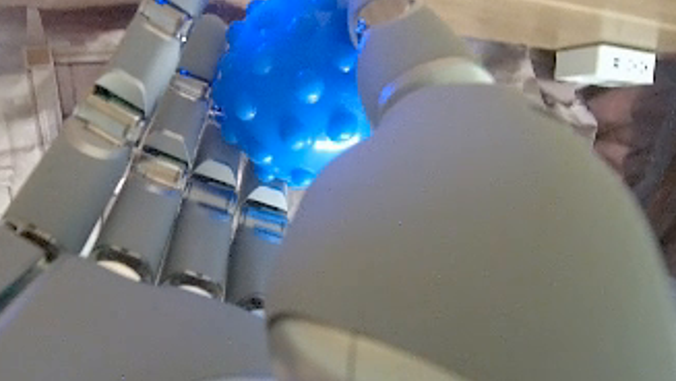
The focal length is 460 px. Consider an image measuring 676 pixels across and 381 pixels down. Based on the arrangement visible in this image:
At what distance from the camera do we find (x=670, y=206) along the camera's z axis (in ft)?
3.55

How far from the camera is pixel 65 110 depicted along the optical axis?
435 mm

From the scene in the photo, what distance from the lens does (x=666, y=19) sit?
0.69 metres

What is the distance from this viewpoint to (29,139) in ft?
1.36

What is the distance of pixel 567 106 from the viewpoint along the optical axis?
93.0cm

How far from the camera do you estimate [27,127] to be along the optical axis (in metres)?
0.41

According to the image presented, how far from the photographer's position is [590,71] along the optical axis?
86.3cm

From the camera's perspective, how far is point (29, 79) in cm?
42.0

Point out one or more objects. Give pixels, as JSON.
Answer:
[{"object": "blue stress ball", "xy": [292, 79]}]
